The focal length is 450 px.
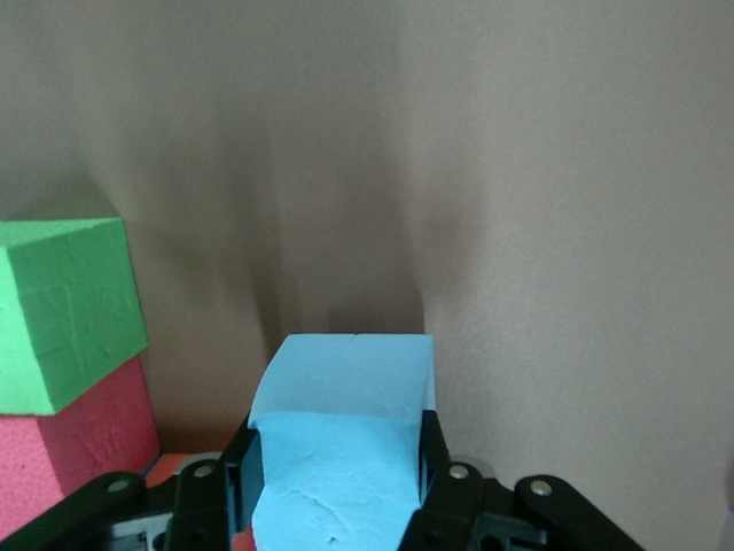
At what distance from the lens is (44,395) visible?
0.154 meters

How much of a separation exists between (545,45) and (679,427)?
173mm

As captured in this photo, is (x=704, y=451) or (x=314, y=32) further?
(x=704, y=451)

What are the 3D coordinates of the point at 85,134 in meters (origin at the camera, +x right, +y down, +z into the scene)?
(-0.120, -0.061, 0.185)

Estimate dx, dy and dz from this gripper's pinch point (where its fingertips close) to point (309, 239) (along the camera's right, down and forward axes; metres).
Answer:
(-0.016, -0.080, 0.025)

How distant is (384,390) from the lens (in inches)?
5.53

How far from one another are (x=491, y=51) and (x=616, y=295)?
0.109m

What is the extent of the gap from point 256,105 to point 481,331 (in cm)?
13.2

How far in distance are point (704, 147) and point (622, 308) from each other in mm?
67

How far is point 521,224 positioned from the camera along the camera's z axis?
17.8 centimetres

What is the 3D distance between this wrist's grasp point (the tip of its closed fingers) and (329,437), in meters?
0.037

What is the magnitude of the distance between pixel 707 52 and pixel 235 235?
0.190 metres

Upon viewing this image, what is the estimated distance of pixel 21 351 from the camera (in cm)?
14.9

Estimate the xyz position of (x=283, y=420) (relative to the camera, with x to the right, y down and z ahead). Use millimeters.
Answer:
(-26, 42, 132)

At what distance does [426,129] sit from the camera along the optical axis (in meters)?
0.171

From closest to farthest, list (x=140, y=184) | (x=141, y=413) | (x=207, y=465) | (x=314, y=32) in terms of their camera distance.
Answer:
1. (x=207, y=465)
2. (x=314, y=32)
3. (x=140, y=184)
4. (x=141, y=413)

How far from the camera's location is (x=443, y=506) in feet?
0.314

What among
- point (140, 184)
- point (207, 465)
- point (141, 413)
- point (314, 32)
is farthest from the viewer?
point (141, 413)

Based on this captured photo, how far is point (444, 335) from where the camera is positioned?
196mm

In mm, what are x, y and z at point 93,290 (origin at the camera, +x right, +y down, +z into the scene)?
(-111, 4, 176)

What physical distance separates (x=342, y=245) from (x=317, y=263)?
14mm

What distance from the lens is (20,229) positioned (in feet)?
0.580

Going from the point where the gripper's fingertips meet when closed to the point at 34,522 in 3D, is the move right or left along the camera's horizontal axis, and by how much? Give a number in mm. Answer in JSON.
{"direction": "left", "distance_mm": 61}

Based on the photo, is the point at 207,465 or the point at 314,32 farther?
the point at 314,32

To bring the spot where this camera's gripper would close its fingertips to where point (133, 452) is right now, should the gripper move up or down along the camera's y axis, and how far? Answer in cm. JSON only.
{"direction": "down", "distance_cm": 2.0}

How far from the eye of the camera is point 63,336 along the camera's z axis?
0.528 feet

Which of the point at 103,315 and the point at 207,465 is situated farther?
the point at 103,315
